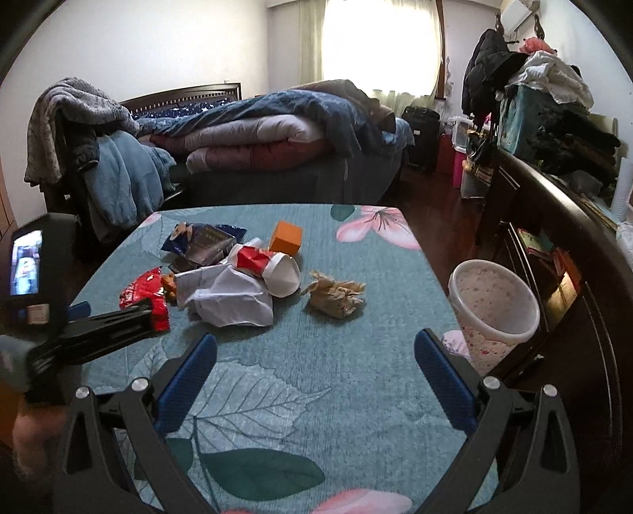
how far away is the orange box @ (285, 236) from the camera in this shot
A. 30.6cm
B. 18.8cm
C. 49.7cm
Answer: A.
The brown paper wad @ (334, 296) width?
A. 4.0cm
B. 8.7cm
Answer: A.
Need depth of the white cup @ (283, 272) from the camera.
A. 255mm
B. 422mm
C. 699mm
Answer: A.
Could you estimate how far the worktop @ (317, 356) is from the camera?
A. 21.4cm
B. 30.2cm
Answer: A.
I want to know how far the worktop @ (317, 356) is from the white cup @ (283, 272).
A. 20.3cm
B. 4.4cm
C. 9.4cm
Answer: C.
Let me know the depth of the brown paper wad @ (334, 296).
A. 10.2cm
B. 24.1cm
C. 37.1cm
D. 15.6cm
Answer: B.
